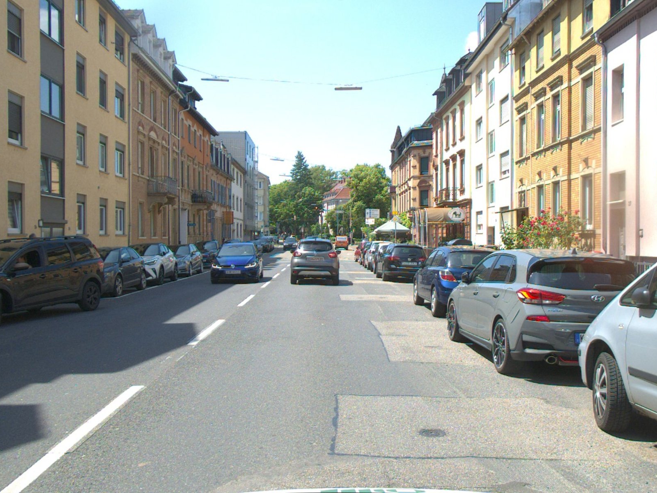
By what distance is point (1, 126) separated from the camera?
20.6 metres

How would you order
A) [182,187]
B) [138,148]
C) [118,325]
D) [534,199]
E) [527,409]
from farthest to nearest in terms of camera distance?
[182,187] > [138,148] > [534,199] > [118,325] > [527,409]

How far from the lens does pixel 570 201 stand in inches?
966

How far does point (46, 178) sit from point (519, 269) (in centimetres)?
2140

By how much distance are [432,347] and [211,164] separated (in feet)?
173

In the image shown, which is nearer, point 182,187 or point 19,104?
point 19,104

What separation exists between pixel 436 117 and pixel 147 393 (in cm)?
4907

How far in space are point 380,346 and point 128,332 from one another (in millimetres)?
4533

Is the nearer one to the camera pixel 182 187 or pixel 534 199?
pixel 534 199

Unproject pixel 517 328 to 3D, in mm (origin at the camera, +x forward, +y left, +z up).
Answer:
(7563, -2164, -888)

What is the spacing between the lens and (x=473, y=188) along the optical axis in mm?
42427

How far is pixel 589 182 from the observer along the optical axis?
23762 mm

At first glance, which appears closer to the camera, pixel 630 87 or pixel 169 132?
pixel 630 87

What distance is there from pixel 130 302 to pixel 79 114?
12.4 meters

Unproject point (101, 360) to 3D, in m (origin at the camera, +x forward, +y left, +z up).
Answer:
(8.66, 2.94, -1.42)

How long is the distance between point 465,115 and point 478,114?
3.19 meters

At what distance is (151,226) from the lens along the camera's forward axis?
4018cm

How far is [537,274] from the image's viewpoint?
750cm

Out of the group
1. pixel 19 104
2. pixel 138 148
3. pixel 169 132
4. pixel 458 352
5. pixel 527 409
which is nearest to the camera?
pixel 527 409

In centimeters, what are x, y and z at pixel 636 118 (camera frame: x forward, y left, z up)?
(1919, -898, 356)

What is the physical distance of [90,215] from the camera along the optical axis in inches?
1134

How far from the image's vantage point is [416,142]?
71.0 meters

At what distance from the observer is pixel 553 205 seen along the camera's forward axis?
2665 centimetres
